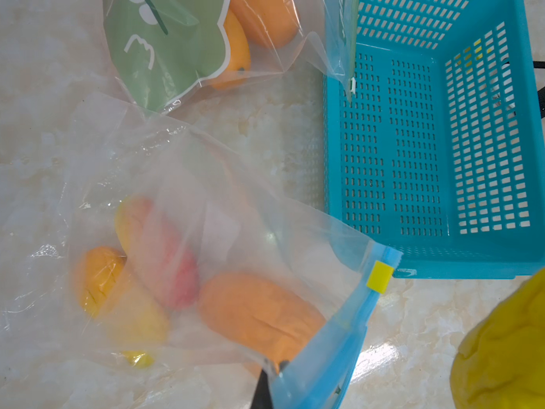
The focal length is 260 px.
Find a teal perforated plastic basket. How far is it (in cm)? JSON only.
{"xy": [437, 165], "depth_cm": 38.3}
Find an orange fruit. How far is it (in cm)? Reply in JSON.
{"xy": [268, 18], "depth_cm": 25.5}
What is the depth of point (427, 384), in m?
0.343
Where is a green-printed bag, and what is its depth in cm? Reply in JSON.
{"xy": [182, 46], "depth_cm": 24.4}
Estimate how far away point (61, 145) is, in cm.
28.9
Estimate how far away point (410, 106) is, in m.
0.388
